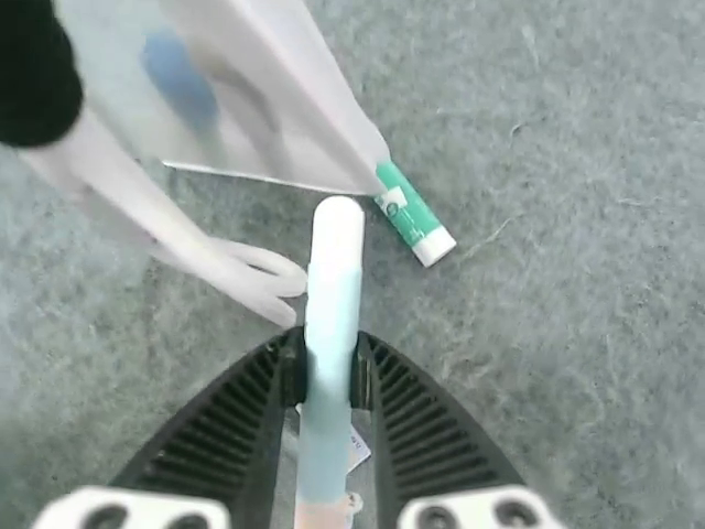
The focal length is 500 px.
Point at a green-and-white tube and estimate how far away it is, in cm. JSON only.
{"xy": [410, 215], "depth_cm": 25.0}
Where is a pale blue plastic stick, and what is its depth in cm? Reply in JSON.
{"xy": [333, 259], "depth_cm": 12.5}
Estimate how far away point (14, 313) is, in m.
0.242
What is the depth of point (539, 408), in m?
0.247
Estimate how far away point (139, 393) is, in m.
0.235
